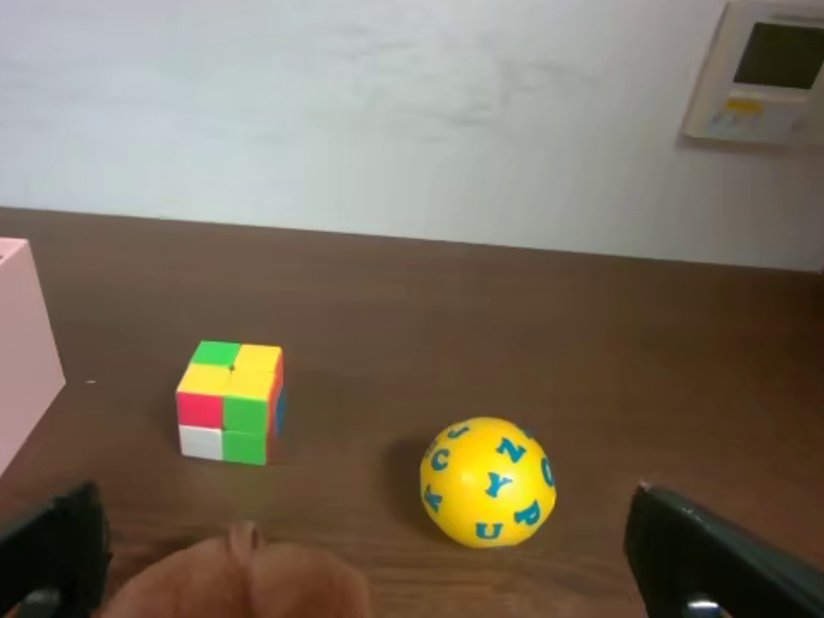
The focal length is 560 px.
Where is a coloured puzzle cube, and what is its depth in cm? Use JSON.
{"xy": [232, 383], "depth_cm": 30.3}
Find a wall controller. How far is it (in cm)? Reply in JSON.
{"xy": [793, 88], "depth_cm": 53.9}
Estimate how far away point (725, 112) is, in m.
0.551
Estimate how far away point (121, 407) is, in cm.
35.4
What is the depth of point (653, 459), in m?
0.357
